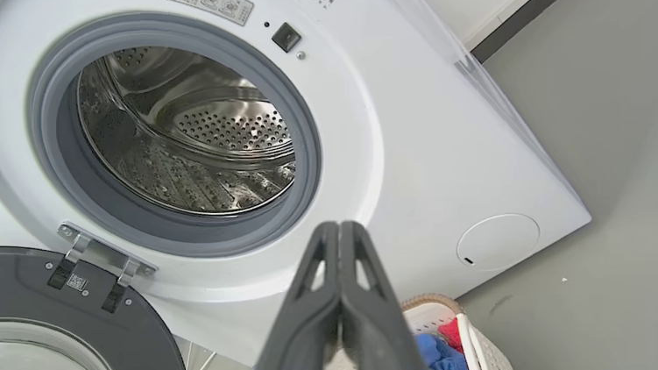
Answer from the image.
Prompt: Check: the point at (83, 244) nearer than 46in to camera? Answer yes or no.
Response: Yes.

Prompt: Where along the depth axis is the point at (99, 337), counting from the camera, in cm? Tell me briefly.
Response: The distance between the lens and the point at (99, 337) is 55.6cm.

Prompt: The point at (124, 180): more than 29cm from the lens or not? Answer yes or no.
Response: Yes.

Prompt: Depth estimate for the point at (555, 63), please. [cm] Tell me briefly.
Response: Seen from the camera, the point at (555, 63) lies at a depth of 86.1cm.

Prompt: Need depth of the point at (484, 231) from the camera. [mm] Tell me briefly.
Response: From the lens, the point at (484, 231) is about 582mm away.

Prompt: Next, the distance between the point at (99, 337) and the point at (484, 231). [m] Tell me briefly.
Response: The distance from the point at (99, 337) to the point at (484, 231) is 0.531m.

